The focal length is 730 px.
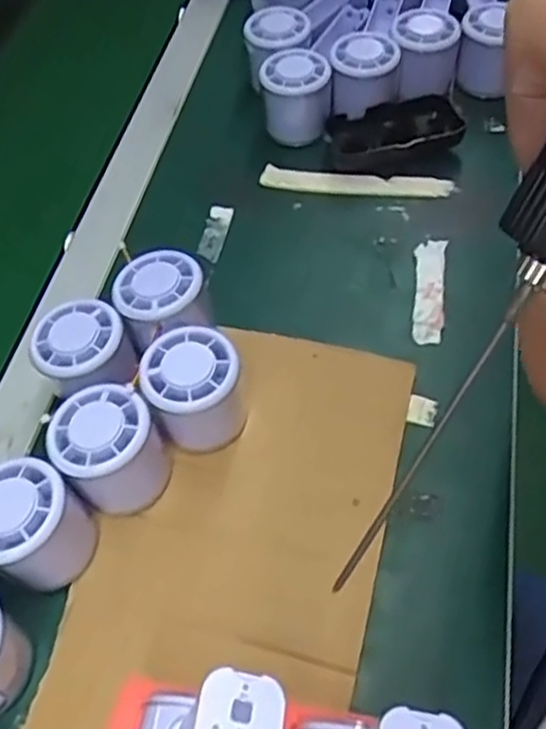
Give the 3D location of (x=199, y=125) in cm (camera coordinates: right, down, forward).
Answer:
(-6.0, -19.6, 58.8)

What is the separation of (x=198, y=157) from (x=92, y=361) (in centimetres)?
22.1

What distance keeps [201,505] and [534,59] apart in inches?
12.24

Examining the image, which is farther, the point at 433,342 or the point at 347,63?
the point at 347,63

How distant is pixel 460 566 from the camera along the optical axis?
41.3 cm

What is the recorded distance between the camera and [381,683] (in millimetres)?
381

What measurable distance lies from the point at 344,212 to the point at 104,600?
32.7 centimetres

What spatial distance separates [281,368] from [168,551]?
13.6cm

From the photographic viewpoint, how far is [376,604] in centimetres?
40.3

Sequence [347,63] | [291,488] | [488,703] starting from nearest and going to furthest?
[488,703] < [291,488] < [347,63]

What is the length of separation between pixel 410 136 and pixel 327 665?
384 millimetres

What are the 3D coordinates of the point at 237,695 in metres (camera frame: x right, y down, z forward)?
(-0.011, 0.101, 0.226)

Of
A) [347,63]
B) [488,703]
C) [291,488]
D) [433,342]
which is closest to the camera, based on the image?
[488,703]

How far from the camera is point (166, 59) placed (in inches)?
26.73

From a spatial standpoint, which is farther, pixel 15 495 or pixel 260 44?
pixel 260 44

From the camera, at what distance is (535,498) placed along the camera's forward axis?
502mm

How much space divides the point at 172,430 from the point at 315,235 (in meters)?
0.197

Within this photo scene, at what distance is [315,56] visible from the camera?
0.563m

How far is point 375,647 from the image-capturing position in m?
0.389

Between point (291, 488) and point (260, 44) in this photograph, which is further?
point (260, 44)

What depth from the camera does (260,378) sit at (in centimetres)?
46.9

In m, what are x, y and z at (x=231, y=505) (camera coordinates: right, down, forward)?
(-0.024, 0.081, 0.424)

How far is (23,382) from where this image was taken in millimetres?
487
